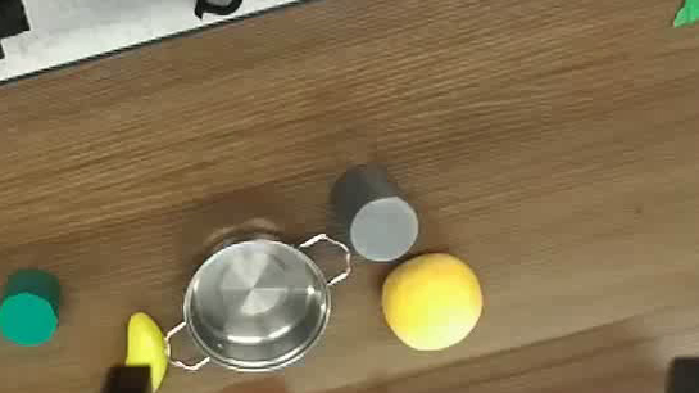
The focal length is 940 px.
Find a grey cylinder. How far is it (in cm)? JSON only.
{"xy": [377, 222], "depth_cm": 58.0}
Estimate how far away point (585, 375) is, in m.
0.725
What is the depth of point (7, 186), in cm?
62.0
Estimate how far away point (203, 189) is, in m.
0.632
